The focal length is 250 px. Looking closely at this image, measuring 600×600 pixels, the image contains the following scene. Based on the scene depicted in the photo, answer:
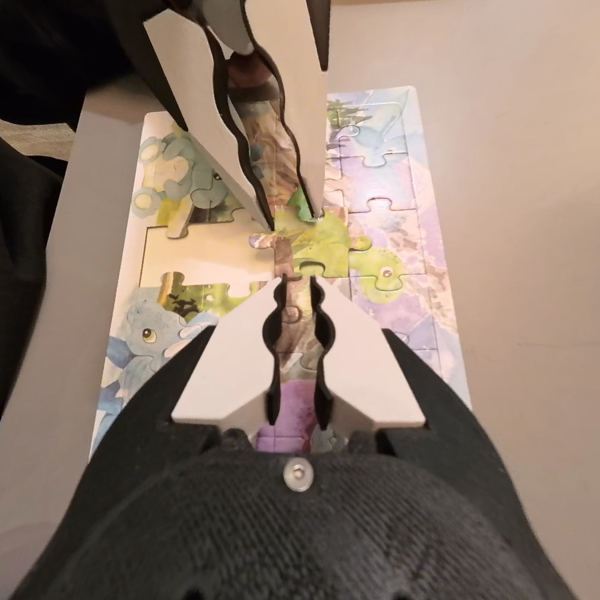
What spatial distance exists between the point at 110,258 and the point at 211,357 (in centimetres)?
15.2

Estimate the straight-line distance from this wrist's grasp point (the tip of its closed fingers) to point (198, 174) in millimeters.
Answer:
117

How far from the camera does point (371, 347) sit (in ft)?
0.280

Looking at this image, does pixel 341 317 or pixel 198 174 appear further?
pixel 198 174

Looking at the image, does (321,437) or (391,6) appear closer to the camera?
(321,437)

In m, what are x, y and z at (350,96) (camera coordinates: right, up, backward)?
(0.039, 0.158, -0.196)

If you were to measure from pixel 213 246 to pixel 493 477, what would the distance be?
17.4 cm

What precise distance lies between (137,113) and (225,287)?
17.7 cm

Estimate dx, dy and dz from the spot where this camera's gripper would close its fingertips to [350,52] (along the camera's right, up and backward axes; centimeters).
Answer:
(4.2, 18.9, -5.4)

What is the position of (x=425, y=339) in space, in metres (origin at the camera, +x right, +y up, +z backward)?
(0.074, -0.023, -0.147)

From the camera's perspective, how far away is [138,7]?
10.7 centimetres

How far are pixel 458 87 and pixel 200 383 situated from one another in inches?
10.35

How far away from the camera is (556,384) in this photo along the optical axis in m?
0.136

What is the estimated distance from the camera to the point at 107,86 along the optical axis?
22.1 centimetres

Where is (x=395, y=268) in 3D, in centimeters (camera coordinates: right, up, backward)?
(6.0, 2.0, -16.0)

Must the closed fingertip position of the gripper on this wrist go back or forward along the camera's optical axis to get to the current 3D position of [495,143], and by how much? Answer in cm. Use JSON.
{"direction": "forward", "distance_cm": 2.2}

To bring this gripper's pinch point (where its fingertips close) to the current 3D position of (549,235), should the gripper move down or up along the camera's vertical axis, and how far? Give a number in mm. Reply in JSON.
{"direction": "up", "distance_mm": 26}

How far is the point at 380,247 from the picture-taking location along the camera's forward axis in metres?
0.164

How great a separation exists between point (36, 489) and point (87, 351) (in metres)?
0.079

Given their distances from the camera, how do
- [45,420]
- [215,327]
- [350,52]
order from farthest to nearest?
1. [350,52]
2. [45,420]
3. [215,327]

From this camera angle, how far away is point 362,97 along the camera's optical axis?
194 millimetres

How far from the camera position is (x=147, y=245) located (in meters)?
0.179

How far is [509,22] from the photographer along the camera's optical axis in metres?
0.200

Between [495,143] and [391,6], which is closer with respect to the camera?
[495,143]

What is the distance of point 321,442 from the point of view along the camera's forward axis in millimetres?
138

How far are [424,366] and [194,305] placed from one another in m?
0.139

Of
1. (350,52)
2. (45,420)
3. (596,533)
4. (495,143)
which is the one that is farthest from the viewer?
(350,52)
